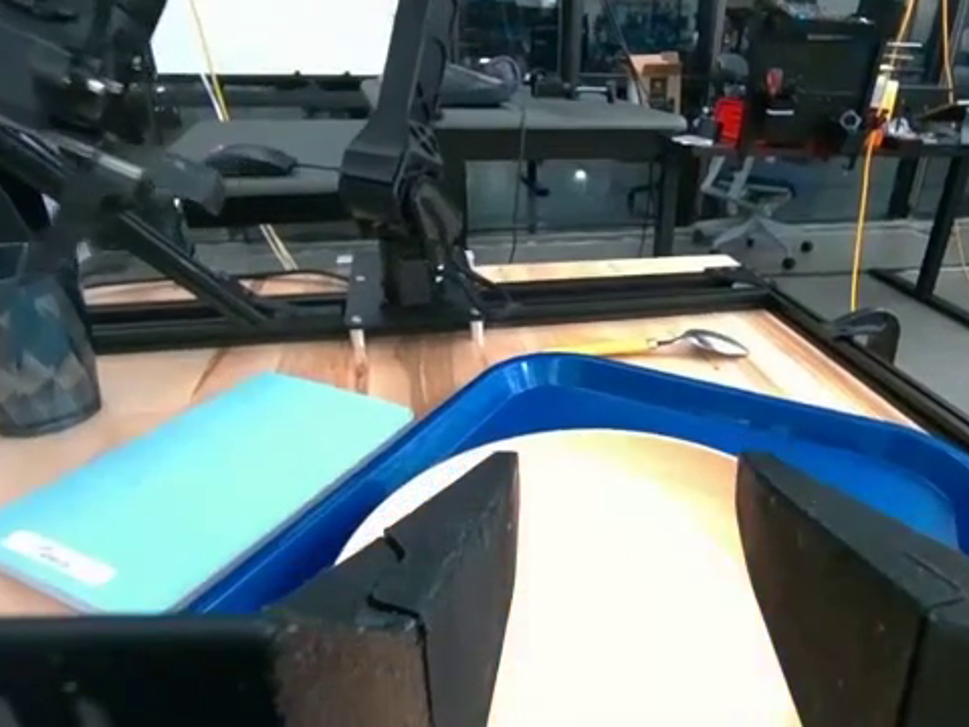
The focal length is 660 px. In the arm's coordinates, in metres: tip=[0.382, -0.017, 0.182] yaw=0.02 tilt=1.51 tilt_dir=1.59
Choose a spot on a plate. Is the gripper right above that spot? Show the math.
Plate: at (622, 526)
Going straight down, the gripper lands: below the image
Offset right in the image: about 0.022 m
Offset up in the image: about 0.210 m
Image right, in the arm's axes = (cos(yaw), sin(yaw)) = (cos(0.02), sin(0.02)) = (1.000, 0.020)
Image up, in the arm's axes = (-sin(yaw), cos(yaw)) = (-0.020, 1.000)
Move = offset right * image right + offset up * image up = 0.022 * (1.000, 0.020) + 0.210 * (-0.020, 1.000) = (0.018, 0.210) m
New position = tip + move = (0.382, -0.017) + (0.018, 0.210) = (0.400, 0.193) m
Distance to move = sqrt(0.018^2 + 0.210^2) = 0.211 m
Lined up (within 0.02 m)? 0.211 >= 0.02, so no
